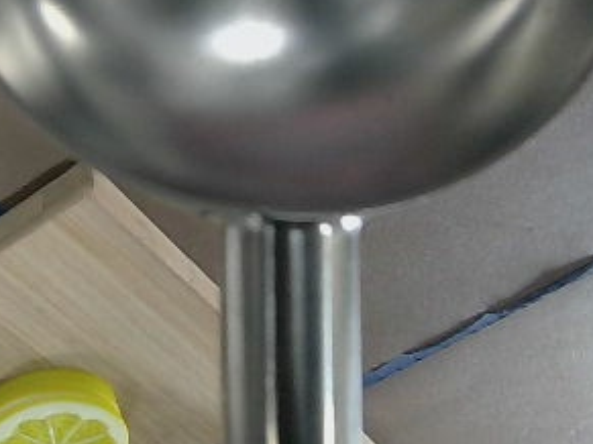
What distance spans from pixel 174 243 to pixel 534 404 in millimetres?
237

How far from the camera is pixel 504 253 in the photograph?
1.410ft

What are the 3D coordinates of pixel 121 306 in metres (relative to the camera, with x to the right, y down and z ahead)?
(-0.067, 0.032, 0.362)

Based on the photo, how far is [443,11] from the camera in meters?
0.092

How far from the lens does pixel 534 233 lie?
0.426m

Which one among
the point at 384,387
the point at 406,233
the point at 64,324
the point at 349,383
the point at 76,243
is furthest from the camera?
the point at 384,387

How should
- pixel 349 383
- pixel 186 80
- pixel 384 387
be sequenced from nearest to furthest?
pixel 186 80 → pixel 349 383 → pixel 384 387

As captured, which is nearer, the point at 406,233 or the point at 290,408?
the point at 290,408

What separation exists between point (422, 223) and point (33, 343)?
165mm

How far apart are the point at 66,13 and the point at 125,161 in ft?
0.059

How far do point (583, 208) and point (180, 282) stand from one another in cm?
18.2

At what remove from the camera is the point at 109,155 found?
0.101 m

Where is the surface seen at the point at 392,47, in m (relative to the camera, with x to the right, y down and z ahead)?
(0.009, -0.017, 0.091)

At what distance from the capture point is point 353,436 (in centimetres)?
11.4

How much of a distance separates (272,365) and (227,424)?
0.012m

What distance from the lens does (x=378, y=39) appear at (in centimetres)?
9.0

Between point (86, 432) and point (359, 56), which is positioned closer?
point (359, 56)

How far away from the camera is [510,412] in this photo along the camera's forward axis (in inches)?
20.16

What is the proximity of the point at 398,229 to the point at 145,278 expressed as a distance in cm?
11.0

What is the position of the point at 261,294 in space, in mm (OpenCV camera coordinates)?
(-4, 8, 107)

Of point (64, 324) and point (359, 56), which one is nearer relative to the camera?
point (359, 56)

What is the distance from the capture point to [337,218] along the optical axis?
0.106 metres

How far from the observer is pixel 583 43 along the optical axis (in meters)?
0.108
